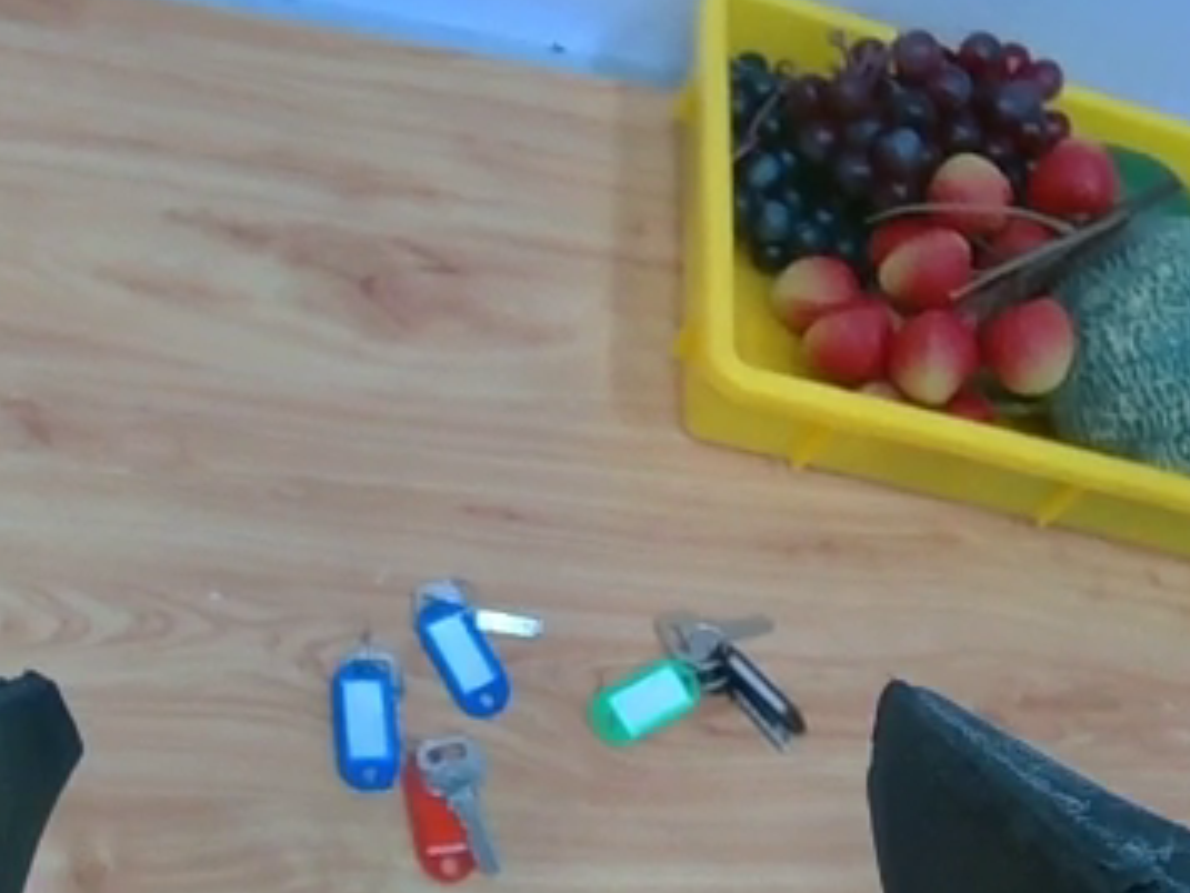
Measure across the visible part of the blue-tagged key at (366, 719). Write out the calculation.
True span ≈ 5.6 cm
Edges: (366, 641), (366, 791)
Apparent span = 791 − 641 = 150 px
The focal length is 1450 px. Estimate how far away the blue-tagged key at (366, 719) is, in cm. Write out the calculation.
Depth = focal length × true span ÷ apparent span = 1450 × 5.6 ÷ 150 = 54.1 cm
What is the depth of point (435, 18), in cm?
72.8
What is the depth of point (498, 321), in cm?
63.4
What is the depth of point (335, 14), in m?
0.71
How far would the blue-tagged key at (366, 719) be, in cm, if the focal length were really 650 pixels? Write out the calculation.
Depth = focal length × true span ÷ apparent span = 650 × 5.6 ÷ 150 = 24.3 cm
